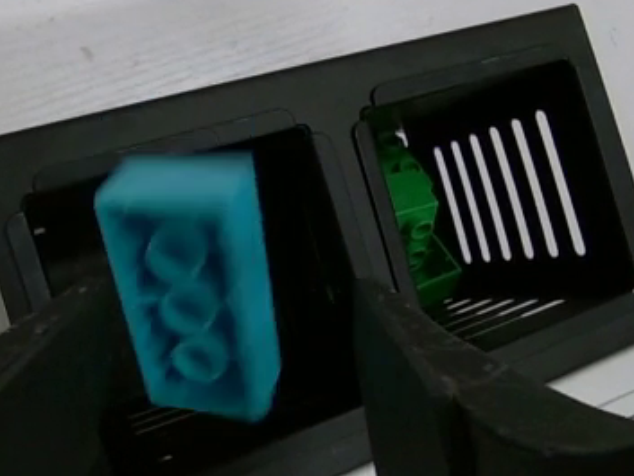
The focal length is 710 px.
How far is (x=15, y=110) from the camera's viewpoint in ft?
0.915

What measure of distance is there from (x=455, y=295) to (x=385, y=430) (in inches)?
7.24

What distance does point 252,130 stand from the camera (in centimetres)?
18.1

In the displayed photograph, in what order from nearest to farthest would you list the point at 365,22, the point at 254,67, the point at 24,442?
the point at 24,442
the point at 254,67
the point at 365,22

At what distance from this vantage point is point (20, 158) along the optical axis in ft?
0.525

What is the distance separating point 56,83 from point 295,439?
189 mm

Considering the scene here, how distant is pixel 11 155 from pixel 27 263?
0.085 feet

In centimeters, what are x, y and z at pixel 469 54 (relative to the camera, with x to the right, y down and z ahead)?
(4.4, -5.4, 20.8)

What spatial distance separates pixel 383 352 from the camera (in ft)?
0.376

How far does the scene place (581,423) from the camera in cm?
7.5

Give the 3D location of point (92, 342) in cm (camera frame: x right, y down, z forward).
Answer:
(-4.3, 2.0, 13.1)

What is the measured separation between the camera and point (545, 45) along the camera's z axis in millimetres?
218

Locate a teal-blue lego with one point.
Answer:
(189, 288)

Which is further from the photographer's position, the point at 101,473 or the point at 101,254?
the point at 101,254

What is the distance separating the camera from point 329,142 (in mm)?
188

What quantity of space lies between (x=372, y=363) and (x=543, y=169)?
0.145 meters

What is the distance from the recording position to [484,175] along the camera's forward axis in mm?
275

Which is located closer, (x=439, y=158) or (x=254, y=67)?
(x=439, y=158)
